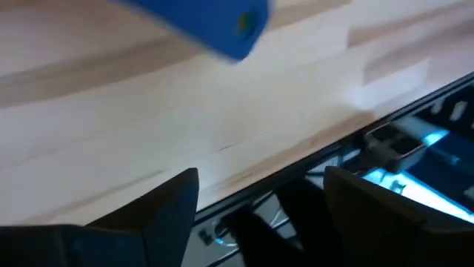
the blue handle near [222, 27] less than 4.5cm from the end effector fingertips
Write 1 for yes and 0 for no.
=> 0
